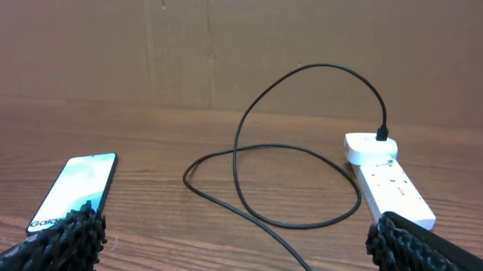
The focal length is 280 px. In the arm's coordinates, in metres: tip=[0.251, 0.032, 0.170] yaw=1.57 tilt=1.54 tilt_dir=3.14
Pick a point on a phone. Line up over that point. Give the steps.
Phone: at (81, 185)
Where the gripper would land: below the image
Offset right in the image ≈ -0.224 m
Offset up in the image ≈ 0.231 m
Image right, in the arm's axes = (cos(yaw), sin(yaw)) = (cos(1.57), sin(1.57)) = (0.001, 1.000)
Image up, in the arm's axes = (-sin(yaw), cos(yaw)) = (-1.000, 0.001)
Move = offset right × image right + offset up × image up = -0.224 × (0.001, 1.000) + 0.231 × (-1.000, 0.001) = (-0.231, -0.224) m
Target = tip + move = (0.251, 0.032) + (-0.231, -0.224) = (0.020, -0.192) m
Distance to move = √((-0.231)² + (-0.224)²) = 0.322 m
Lined up already (within 0.02 m)? 0.322 ≥ 0.02, so no
